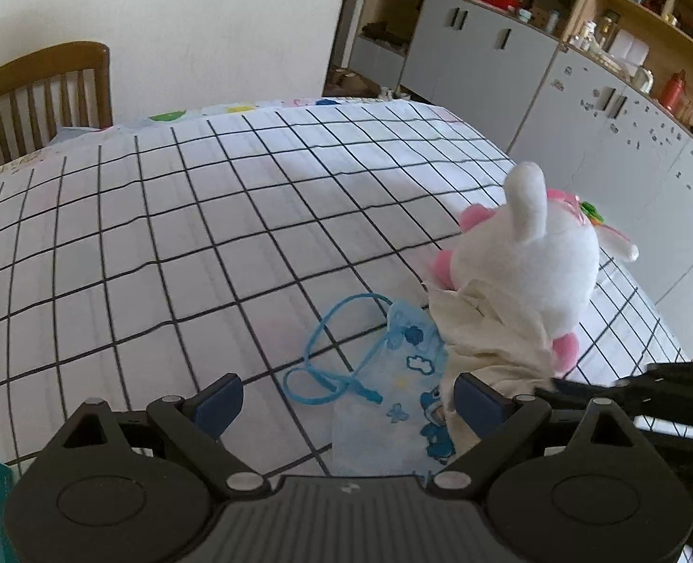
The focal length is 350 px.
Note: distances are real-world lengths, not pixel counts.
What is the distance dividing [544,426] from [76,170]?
0.36 m

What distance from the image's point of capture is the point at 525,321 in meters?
0.17

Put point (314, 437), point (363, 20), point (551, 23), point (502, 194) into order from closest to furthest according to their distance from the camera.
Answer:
point (314, 437)
point (502, 194)
point (551, 23)
point (363, 20)

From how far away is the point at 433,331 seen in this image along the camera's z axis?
0.19 m

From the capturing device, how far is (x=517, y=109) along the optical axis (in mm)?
1648

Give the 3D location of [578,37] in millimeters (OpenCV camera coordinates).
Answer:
(1201, -1295, 1209)

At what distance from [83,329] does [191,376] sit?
0.07 meters

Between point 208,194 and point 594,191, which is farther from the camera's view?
point 594,191

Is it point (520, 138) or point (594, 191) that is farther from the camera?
point (520, 138)

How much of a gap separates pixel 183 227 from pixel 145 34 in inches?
33.67

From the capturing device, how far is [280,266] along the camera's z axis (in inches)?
8.44

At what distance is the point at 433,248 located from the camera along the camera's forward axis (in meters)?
0.26

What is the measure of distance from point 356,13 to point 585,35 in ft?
5.75

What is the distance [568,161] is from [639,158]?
1.369 ft

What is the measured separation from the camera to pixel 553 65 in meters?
1.36

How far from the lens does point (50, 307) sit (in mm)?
157

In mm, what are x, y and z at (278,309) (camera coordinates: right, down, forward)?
(-38, 15, 195)

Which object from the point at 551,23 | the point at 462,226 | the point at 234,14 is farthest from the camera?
the point at 551,23

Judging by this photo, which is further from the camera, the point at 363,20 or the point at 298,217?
the point at 363,20

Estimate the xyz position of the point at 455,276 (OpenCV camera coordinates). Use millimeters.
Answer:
(64, -3, 202)

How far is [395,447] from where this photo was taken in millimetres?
154

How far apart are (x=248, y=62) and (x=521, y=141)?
152.7cm

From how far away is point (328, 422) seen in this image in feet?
0.52
